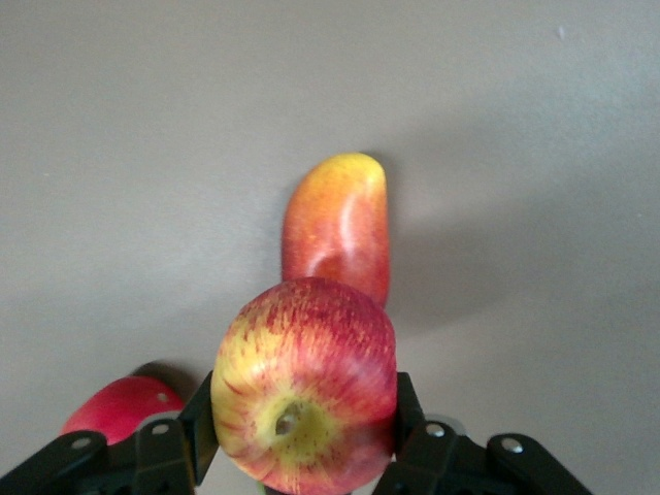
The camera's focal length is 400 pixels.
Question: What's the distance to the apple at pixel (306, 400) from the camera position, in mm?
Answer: approximately 120mm

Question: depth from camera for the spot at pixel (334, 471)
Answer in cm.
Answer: approximately 12.4cm

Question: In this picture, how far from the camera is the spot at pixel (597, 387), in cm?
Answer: approximately 26.7cm

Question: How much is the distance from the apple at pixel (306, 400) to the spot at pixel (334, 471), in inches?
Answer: approximately 1.0in

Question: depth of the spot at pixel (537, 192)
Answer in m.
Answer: approximately 0.254m

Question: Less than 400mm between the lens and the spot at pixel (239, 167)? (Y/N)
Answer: Y

